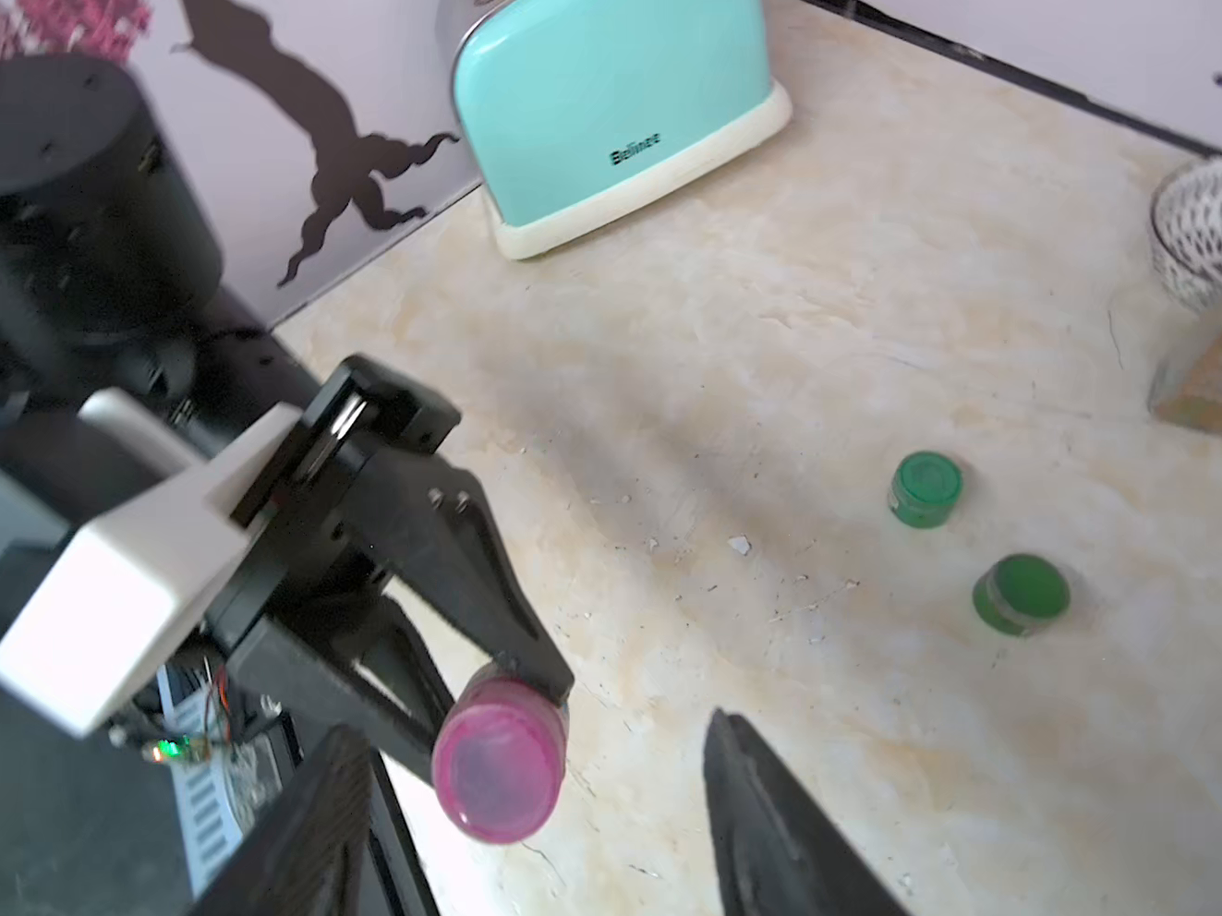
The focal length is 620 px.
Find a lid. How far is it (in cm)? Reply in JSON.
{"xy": [927, 476], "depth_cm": 35.8}
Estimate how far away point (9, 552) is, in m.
0.100
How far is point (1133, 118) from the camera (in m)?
0.504
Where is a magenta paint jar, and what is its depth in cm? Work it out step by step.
Location: (502, 738)
Opposite edges: (442, 727), (557, 795)
Apparent span = sqrt((557 - 442)^2 + (795 - 727)^2) = 134 px
Physical span ≈ 3.2 cm
Distance = focal length * physical span / apparent span = 620 * 3.2 / 134 = 14.8 cm
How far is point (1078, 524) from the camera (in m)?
0.357
